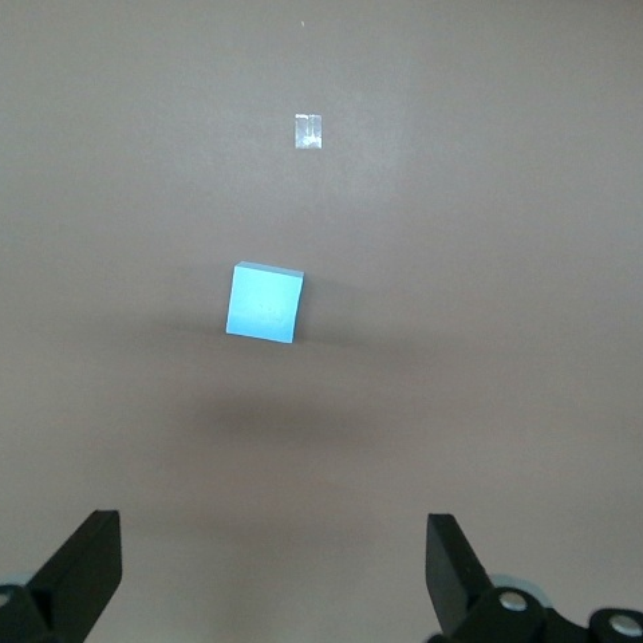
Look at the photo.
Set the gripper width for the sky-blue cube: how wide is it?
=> 2.3 inches
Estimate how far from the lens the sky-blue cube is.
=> 17.9 inches
